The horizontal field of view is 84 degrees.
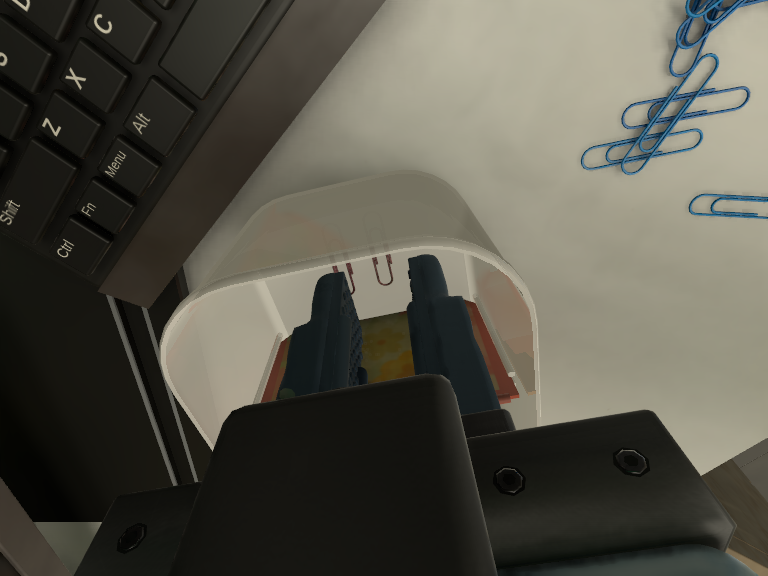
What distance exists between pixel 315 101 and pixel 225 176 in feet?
0.143

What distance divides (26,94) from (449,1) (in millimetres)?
141

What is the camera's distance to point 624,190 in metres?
0.181

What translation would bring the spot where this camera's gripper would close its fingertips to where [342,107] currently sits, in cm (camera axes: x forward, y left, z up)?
(0.2, 1.6, 7.1)

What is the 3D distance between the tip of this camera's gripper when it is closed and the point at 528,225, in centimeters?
7.7

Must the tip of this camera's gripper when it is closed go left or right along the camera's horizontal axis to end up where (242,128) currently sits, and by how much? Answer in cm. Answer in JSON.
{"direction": "left", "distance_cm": 4.8}

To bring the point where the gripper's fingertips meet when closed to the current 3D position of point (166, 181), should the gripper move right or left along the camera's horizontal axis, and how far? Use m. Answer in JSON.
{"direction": "left", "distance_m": 0.078}

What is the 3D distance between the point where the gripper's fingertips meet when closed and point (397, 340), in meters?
0.038

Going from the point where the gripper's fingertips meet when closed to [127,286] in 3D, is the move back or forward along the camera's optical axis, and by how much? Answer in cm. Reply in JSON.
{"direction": "forward", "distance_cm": 1.9}

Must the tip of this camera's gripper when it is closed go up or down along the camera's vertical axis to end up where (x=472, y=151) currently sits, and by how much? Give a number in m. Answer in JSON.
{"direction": "up", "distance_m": 0.058}

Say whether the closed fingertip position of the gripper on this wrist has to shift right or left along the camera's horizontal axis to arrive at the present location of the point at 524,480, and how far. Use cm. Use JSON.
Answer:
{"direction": "right", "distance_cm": 2.1}

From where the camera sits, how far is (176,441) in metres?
0.249

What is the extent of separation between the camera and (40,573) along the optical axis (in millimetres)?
207

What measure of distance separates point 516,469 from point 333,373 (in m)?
0.054

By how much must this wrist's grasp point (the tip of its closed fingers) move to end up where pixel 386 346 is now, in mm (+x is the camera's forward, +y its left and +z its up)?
(30, -1, -23)

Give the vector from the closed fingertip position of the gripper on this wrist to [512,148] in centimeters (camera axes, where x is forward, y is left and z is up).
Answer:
(1.2, -5.2, 5.9)

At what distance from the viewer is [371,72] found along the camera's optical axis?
154 millimetres

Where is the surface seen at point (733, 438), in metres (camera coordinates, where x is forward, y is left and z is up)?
(0.269, -0.222, -0.095)

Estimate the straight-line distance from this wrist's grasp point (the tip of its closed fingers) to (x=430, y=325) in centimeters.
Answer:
4.6

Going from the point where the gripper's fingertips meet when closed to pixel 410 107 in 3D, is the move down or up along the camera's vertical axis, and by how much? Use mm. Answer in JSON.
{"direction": "up", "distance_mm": 71}
